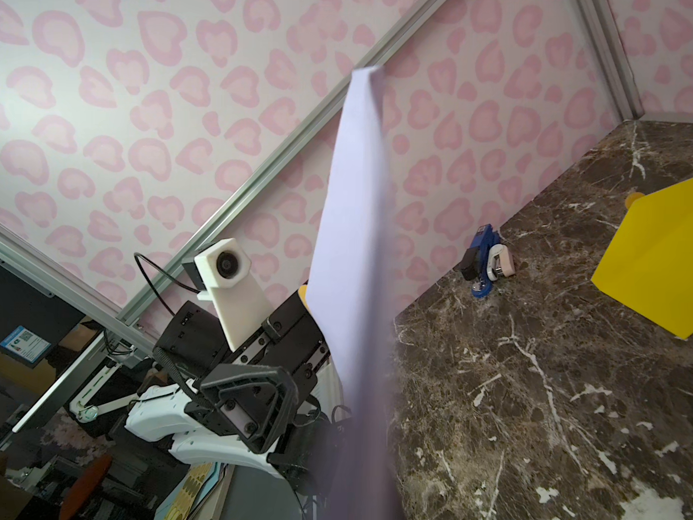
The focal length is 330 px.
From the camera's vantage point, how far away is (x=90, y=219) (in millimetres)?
653

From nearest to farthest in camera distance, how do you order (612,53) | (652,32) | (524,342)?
(524,342) < (652,32) < (612,53)

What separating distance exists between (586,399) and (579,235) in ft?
0.859

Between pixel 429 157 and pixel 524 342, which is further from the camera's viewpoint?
pixel 429 157

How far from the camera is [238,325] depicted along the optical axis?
28.7 cm

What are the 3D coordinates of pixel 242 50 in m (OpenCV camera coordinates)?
(-0.174, -0.328, 0.573)

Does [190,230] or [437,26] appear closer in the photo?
[437,26]

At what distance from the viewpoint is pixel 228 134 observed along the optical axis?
2.032 ft

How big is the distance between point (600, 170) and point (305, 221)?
0.557 m

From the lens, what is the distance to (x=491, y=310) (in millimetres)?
552

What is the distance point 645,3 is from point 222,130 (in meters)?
0.711

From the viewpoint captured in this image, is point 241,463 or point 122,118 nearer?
point 241,463

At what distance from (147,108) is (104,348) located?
22.81 inches

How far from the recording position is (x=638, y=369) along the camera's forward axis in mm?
352

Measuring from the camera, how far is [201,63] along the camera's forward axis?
22.71 inches

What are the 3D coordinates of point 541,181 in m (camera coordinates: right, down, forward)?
(0.417, -0.155, 0.698)

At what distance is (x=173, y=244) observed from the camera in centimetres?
68.6

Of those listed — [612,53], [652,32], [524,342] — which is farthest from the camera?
[612,53]

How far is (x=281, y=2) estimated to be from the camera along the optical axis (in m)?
0.551

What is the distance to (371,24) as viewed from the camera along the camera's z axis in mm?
569

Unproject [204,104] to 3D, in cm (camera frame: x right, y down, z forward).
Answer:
(-24.7, -25.4, 60.0)

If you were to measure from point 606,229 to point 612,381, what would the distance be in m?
0.237

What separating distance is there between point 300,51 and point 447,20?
0.256 m
